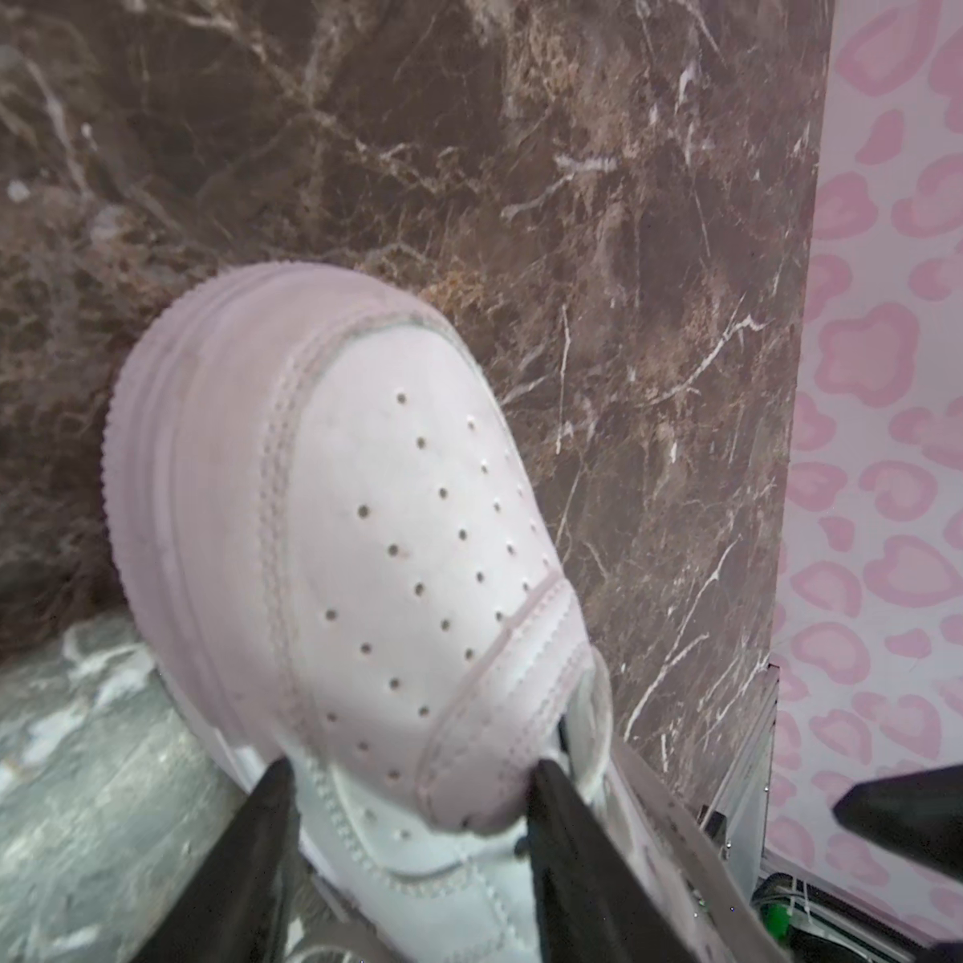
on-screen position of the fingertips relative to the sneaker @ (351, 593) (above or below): below
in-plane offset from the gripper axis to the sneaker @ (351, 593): 0.8 cm to the left; 3.4 cm up
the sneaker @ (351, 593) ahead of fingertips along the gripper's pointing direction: 0.8 cm
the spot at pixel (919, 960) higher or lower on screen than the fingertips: lower
